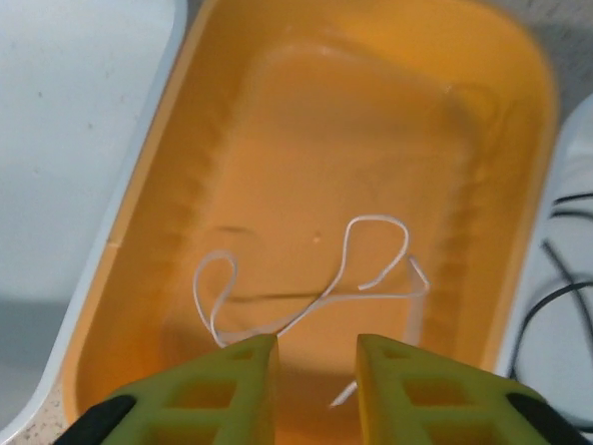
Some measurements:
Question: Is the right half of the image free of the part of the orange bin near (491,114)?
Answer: No

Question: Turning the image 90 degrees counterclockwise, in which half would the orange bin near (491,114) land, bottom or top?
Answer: Top

